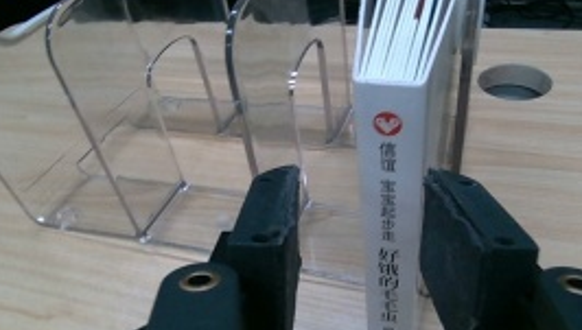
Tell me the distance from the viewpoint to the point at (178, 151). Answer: 331 mm
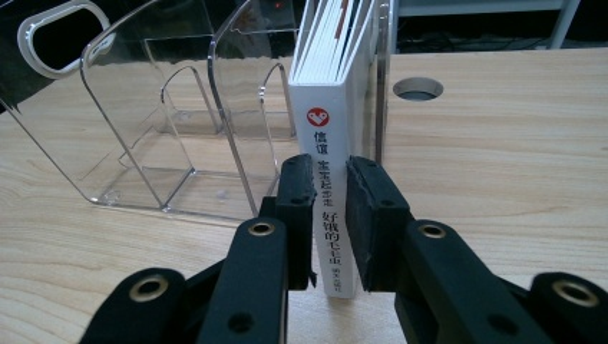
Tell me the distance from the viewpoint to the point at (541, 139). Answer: 245 mm
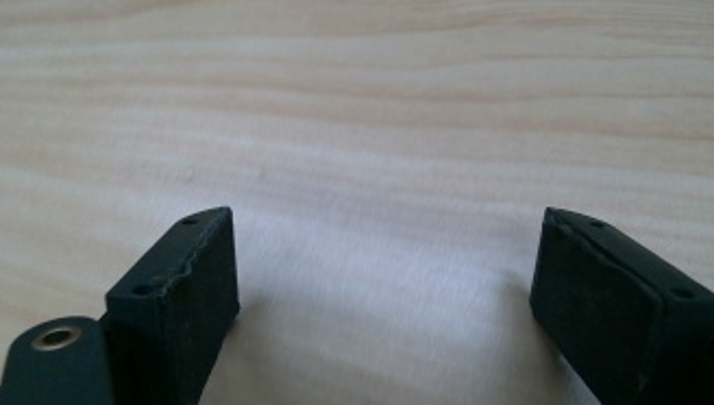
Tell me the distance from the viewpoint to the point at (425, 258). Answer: 113 mm
